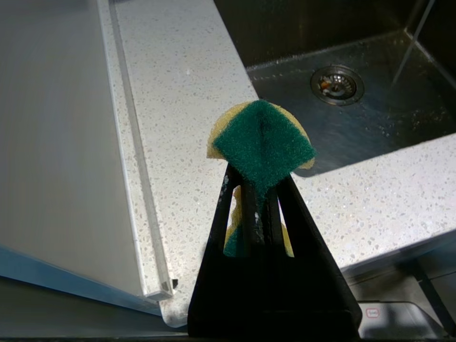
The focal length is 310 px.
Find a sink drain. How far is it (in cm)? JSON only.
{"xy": [337, 84], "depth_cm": 69.9}
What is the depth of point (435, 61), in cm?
70.1
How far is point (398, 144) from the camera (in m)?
0.617
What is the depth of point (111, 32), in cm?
39.5
